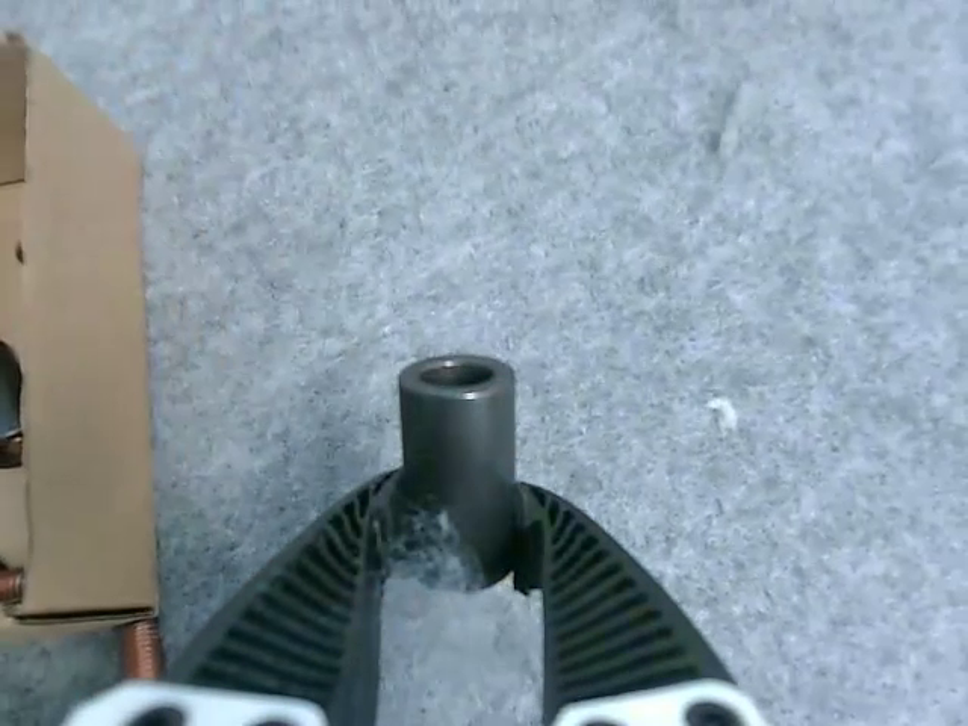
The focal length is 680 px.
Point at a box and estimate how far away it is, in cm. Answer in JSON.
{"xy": [85, 347], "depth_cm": 17.4}
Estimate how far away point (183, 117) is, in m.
0.228
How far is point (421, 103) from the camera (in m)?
0.219
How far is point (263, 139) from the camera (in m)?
0.221
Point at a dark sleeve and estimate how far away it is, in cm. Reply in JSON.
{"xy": [456, 430], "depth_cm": 10.7}
